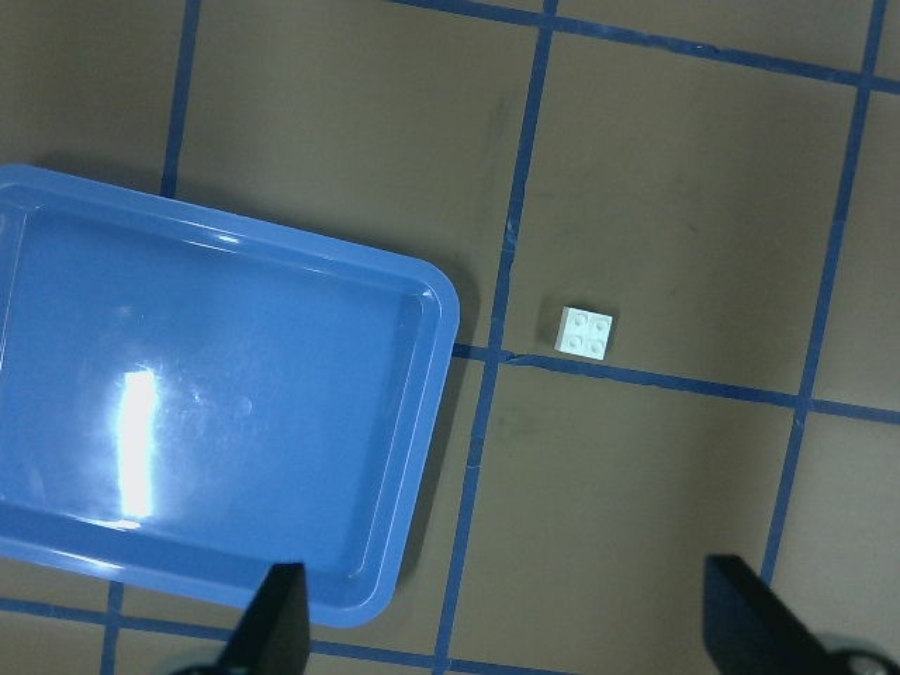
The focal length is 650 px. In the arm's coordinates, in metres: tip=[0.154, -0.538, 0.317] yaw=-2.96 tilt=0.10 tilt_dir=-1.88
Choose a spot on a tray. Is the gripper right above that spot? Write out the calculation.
Tray: pixel (222, 378)
Where the gripper would land: (450, 405)
Gap right in the image: about -0.165 m
Gap up in the image: about 0.023 m
Image right, in the arm's axes = (cos(yaw), sin(yaw)) = (cos(-2.96), sin(-2.96)) = (-0.984, -0.181)
Image up, in the arm's axes = (-sin(yaw), cos(yaw)) = (0.181, -0.984)
Move = gap right * image right + gap up * image up = -0.165 * (-0.984, -0.181) + 0.023 * (0.181, -0.984) = (0.167, 0.007) m
New position = tip + move = (0.154, -0.538) + (0.167, 0.007) = (0.321, -0.531) m
Length of the move = sqrt(0.167^2 + 0.007^2) = 0.167 m
Lined up (within 0.02 m)? 0.167 >= 0.02, so no
